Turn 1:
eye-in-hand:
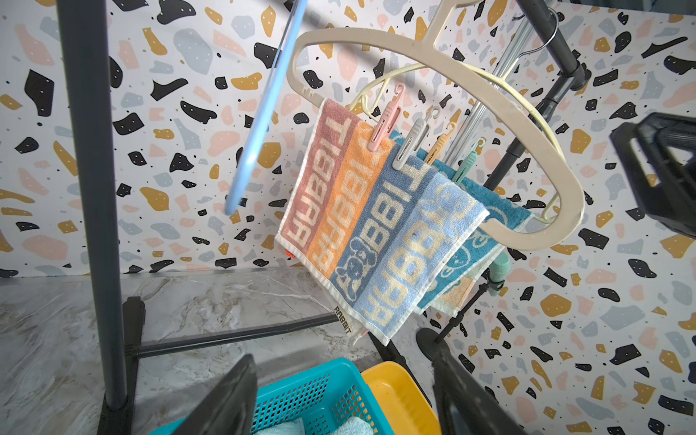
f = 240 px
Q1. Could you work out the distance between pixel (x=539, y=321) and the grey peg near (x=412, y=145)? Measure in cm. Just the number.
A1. 67.4

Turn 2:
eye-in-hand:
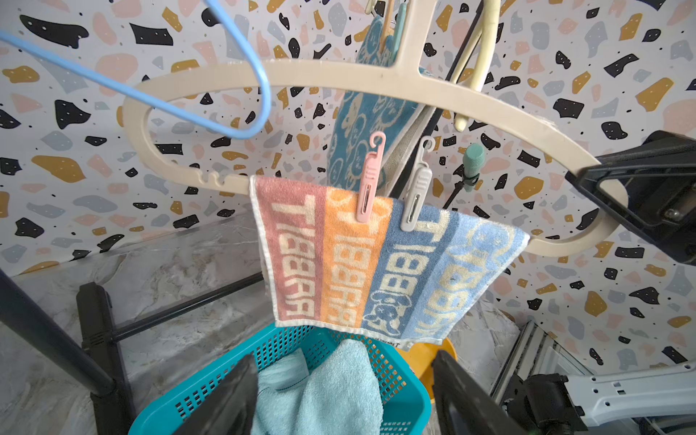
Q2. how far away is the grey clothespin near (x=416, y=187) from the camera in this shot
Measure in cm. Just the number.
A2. 21.3

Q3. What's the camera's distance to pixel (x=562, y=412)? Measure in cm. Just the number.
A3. 40.1

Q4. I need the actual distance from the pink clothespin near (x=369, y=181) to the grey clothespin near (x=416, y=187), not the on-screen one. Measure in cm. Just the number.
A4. 4.2

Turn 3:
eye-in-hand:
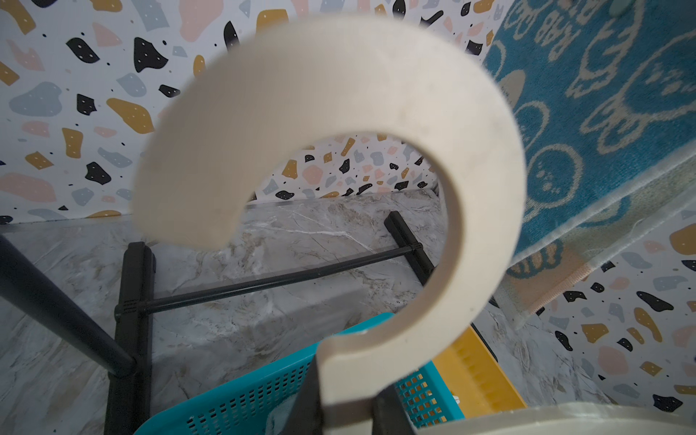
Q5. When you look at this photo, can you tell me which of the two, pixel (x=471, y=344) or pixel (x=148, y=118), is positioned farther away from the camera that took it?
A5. pixel (x=471, y=344)

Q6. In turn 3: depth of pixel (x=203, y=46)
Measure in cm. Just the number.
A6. 35.0

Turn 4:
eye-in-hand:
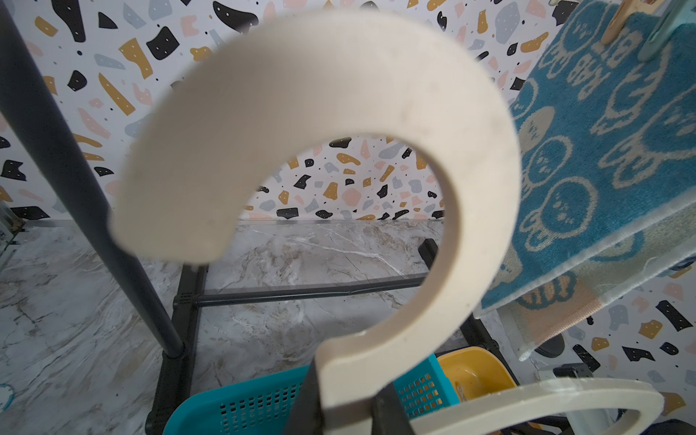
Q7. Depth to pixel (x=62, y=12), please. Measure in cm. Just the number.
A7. 29.3

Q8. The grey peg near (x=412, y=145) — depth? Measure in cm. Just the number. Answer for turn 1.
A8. 27.4

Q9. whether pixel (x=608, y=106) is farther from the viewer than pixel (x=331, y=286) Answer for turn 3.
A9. No.

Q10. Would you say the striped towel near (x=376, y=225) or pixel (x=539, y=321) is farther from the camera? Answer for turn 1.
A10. pixel (x=539, y=321)

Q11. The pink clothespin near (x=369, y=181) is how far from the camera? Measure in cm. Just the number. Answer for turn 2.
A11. 21.3

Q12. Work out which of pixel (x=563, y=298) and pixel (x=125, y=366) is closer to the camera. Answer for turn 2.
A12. pixel (x=125, y=366)

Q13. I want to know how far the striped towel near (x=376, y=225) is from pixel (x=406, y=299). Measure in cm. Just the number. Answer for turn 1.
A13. 9.7

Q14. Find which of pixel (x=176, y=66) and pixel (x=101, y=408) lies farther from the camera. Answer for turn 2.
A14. pixel (x=176, y=66)

